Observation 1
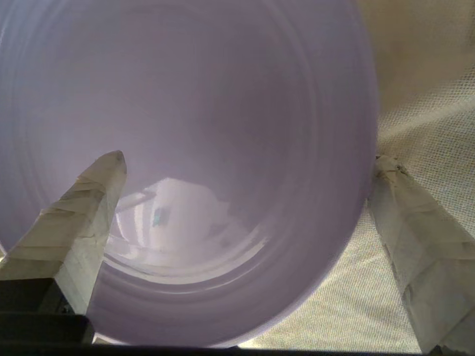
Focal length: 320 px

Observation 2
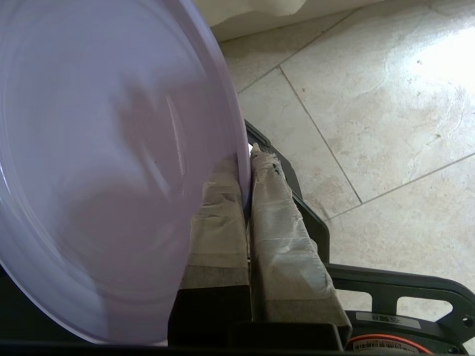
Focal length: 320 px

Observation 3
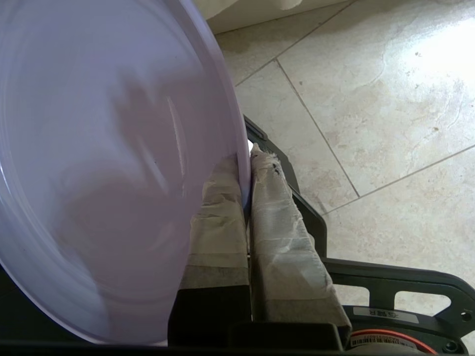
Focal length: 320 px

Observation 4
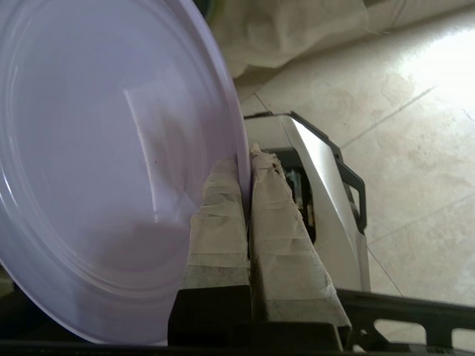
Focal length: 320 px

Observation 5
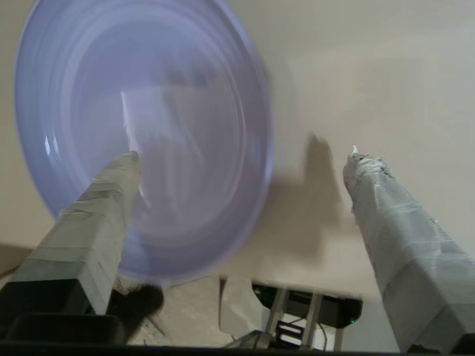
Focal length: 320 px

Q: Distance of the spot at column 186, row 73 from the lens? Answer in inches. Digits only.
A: 7.0
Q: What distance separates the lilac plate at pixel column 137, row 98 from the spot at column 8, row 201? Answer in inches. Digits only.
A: 7.1
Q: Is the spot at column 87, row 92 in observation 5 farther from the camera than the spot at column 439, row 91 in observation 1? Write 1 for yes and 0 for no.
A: 1
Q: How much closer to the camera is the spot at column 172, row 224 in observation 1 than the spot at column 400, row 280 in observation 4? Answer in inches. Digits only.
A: 37.8
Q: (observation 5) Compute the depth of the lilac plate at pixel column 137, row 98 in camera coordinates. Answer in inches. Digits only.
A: 7.6
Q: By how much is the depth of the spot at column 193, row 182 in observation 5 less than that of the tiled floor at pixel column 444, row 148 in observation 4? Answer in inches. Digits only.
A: 30.8
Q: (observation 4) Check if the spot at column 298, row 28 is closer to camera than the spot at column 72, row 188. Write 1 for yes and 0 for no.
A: 0
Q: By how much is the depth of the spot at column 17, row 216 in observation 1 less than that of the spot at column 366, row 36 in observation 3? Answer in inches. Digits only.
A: 16.5
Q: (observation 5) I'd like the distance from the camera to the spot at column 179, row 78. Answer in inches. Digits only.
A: 7.1
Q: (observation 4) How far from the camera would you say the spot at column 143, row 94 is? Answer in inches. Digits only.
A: 6.3
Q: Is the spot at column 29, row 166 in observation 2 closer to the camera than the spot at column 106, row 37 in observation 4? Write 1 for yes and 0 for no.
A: 0
